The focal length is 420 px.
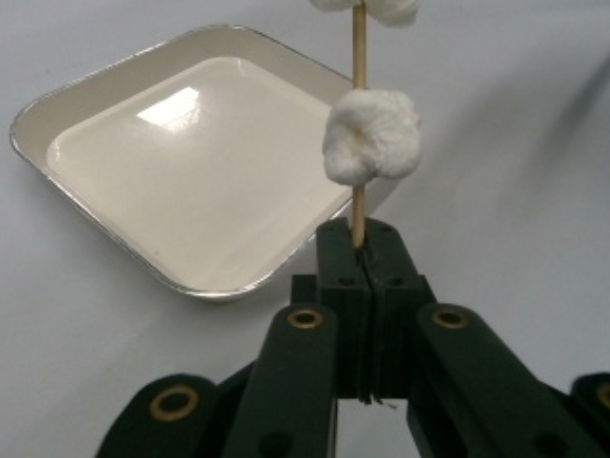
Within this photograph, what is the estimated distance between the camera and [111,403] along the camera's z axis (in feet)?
0.45

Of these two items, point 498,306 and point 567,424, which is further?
point 498,306

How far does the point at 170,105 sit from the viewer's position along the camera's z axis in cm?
23.0

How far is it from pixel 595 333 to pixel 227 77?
0.757 ft

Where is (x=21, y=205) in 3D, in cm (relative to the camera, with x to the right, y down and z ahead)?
(-12.5, -1.1, 18.3)

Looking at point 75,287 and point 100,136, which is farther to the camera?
point 100,136

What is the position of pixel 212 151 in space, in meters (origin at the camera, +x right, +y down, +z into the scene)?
(-0.047, -0.039, 0.211)

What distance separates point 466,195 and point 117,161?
0.574 feet

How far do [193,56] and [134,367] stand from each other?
0.614ft

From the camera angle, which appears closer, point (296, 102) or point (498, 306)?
point (498, 306)

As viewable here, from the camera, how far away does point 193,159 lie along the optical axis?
0.21m

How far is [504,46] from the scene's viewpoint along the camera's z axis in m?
0.31

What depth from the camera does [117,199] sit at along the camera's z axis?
0.19m

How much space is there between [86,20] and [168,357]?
0.25m

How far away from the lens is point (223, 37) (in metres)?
0.26

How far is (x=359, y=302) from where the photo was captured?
8.0cm

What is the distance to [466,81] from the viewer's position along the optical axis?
277 millimetres
